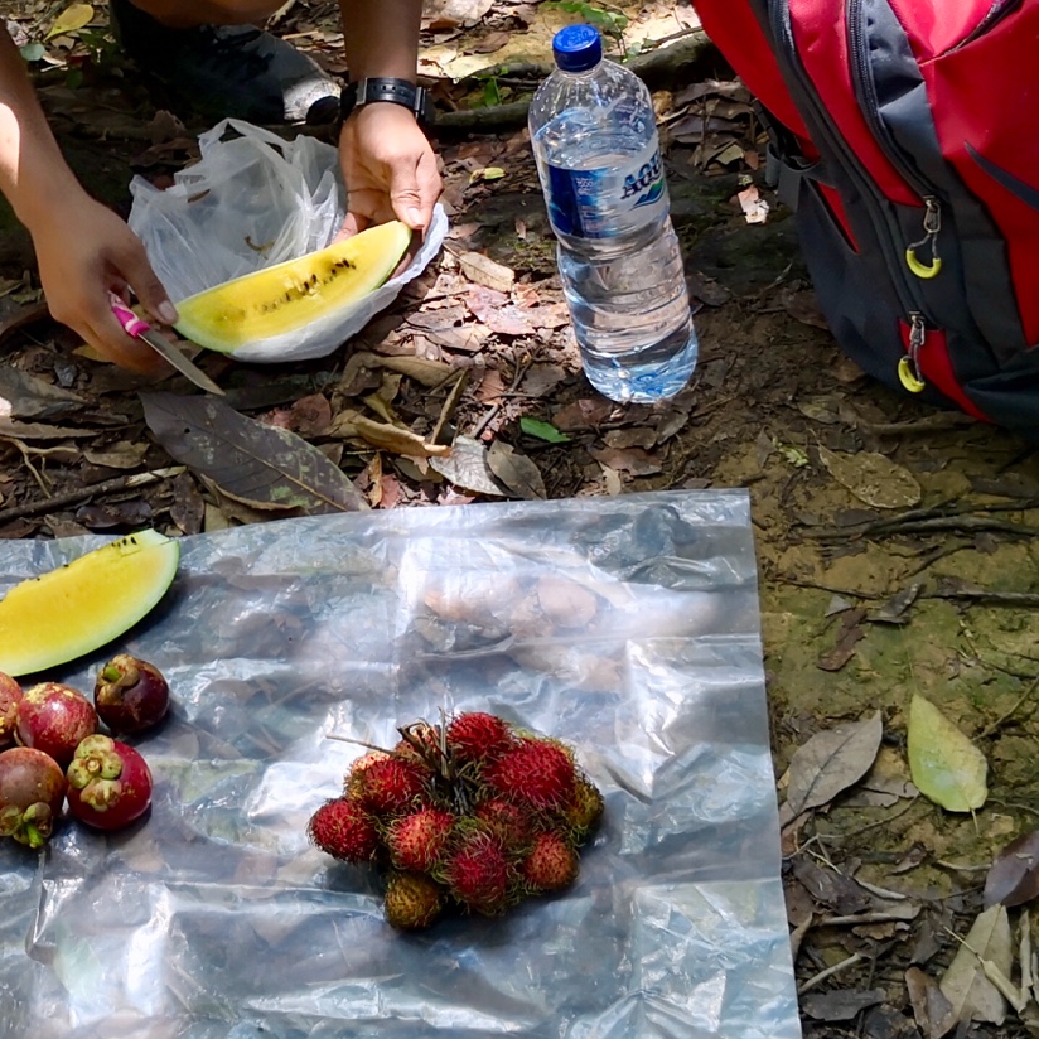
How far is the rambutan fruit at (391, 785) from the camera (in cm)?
207.4
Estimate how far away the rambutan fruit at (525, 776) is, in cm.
205.5
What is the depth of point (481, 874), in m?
1.977
